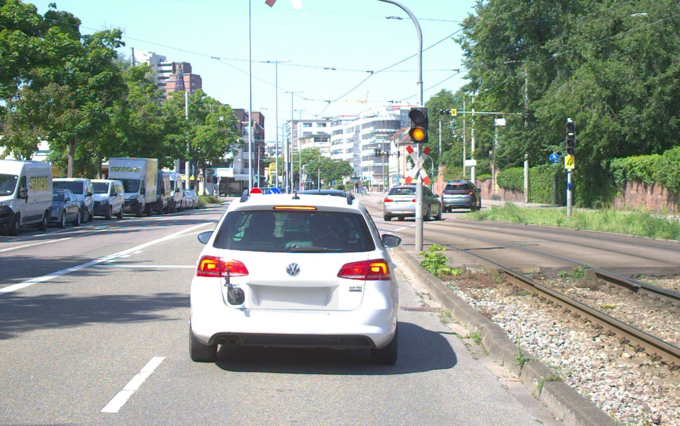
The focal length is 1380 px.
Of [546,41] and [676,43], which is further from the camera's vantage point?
[546,41]

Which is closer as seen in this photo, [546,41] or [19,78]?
[19,78]

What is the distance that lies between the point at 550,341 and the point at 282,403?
4500mm

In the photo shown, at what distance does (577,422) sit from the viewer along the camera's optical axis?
8.94m

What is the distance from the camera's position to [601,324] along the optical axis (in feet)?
49.5

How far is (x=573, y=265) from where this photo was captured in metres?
23.8

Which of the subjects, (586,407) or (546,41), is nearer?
(586,407)

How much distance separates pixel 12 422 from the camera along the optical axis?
8.70 meters

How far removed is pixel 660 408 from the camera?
9592mm

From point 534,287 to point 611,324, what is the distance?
609cm

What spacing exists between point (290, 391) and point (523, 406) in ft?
5.62

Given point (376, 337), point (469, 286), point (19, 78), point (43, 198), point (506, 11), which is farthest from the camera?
point (506, 11)

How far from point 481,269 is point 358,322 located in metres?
13.0

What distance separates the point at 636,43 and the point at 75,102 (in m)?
26.3

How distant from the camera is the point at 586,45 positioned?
70.2 metres

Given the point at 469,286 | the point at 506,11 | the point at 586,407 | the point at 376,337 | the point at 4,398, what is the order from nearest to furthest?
the point at 586,407 → the point at 4,398 → the point at 376,337 → the point at 469,286 → the point at 506,11

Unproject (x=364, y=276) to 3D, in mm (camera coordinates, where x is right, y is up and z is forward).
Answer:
(195, -491, 10795)

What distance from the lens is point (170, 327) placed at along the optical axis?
14.6 m

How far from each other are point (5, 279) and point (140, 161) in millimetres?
53304

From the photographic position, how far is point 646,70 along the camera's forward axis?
6729cm

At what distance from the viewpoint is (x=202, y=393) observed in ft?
33.2

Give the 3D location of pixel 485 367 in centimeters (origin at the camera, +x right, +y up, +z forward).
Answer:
(124, -131, 1182)

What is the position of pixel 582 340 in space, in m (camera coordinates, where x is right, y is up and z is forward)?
(2.40, -1.25, 13.70)
